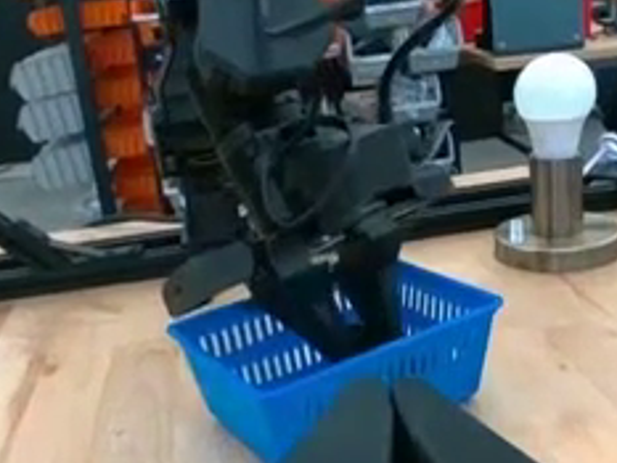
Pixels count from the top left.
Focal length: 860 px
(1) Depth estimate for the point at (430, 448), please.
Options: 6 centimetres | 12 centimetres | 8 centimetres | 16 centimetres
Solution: 8 centimetres
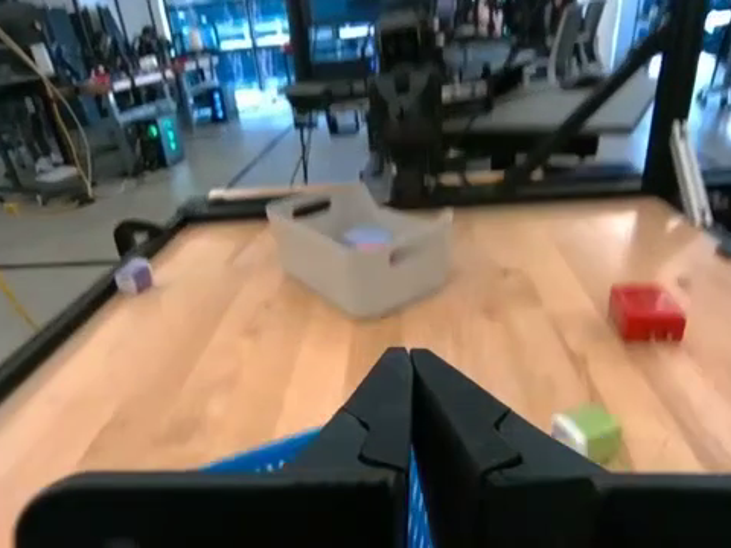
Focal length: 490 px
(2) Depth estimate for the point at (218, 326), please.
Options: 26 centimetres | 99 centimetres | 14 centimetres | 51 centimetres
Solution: 51 centimetres
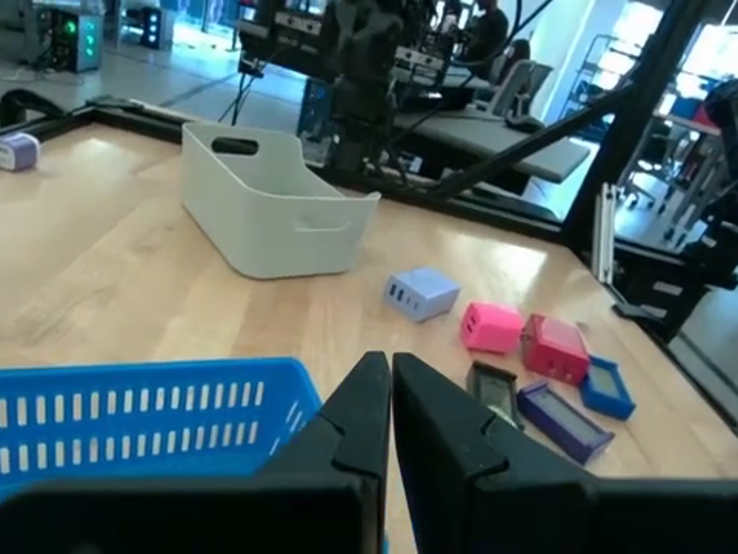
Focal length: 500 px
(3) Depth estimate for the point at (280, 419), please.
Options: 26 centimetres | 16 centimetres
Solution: 26 centimetres
